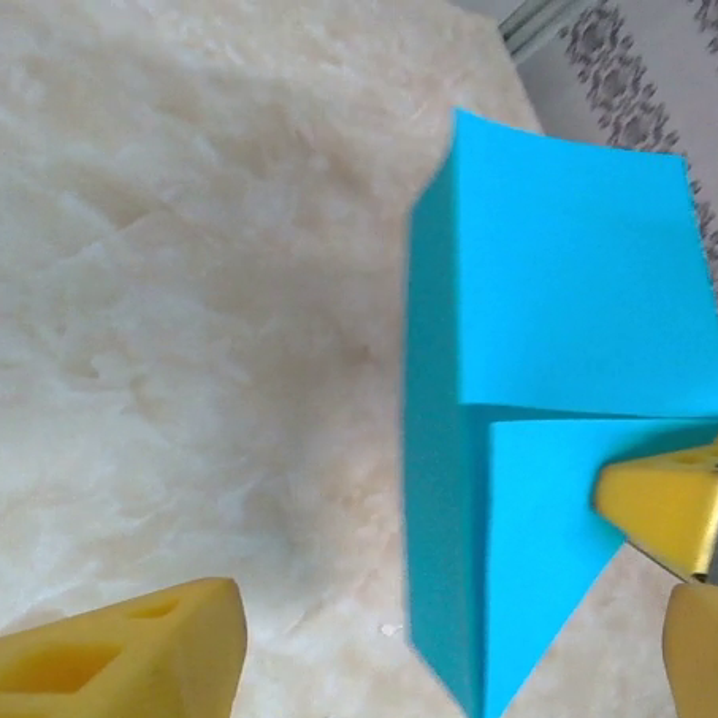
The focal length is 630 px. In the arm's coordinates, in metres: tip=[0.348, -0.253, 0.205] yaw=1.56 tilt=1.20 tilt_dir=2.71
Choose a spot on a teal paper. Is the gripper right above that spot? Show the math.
Teal paper: pixel (566, 352)
Spot straight below the gripper: (46, 697)
Error right in the image: about 0.070 m
Error up in the image: about 0.092 m
Image right, in the arm's axes = (cos(yaw), sin(yaw)) = (cos(1.56), sin(1.56)) = (0.011, 1.000)
Image up, in the arm's axes = (-sin(yaw), cos(yaw)) = (-1.000, 0.011)
Move = error right * image right + error up * image up = 0.070 * (0.011, 1.000) + 0.092 * (-1.000, 0.011) = (-0.091, 0.071) m
Goal = tip + move = (0.348, -0.253) + (-0.091, 0.071) = (0.257, -0.182) m
Distance to move = sqrt((-0.091)^2 + 0.071^2) = 0.115 m
Lined up (within 0.02 m)? 0.115 >= 0.02, so no
